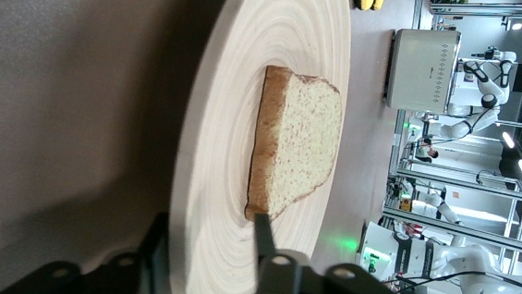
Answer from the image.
To bring the fingertips to the round plate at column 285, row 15, the gripper must move 1.8 inches to the right, 4.8 inches up and 4.0 inches forward.
Relative to the gripper's fingertips, the slice is positioned 2.4 inches to the right, 1.8 inches up and 5.2 inches forward.
